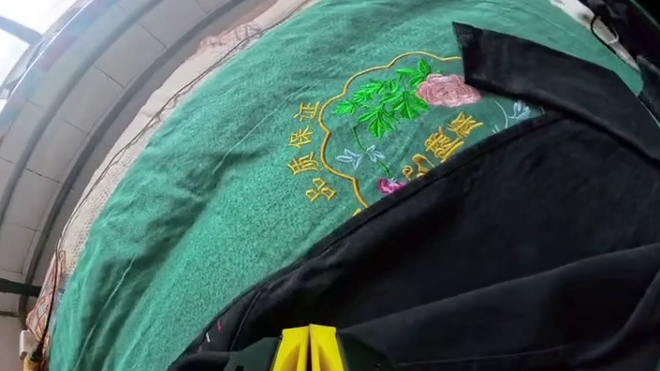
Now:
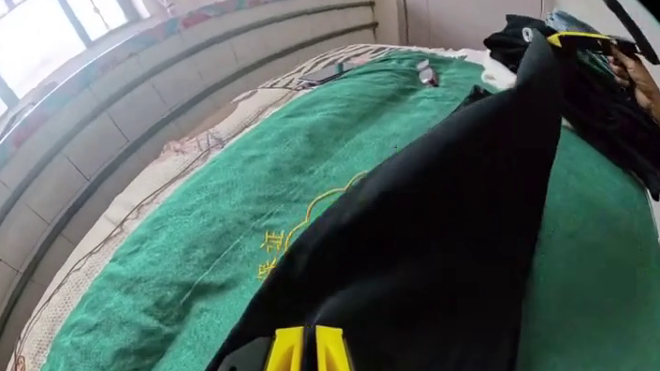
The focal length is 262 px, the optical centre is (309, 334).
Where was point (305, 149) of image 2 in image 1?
[348, 32]
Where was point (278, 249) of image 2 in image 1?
[311, 121]
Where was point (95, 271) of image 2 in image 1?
[132, 159]
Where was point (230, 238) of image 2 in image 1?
[264, 111]
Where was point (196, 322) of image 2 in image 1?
[225, 189]
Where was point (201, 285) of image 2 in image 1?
[232, 154]
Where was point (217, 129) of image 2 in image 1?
[256, 22]
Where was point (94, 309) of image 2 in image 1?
[130, 190]
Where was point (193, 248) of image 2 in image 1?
[226, 122]
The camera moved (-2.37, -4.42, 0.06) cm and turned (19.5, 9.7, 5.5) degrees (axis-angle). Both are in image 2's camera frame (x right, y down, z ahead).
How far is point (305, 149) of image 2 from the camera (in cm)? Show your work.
Match in image 1: (348, 32)
Lens distortion: too large to triangulate
Depth by eye ~ 33.1 cm
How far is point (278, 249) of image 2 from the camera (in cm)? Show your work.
Match in image 1: (311, 121)
Lens distortion: too large to triangulate
Depth by eye ~ 28.0 cm
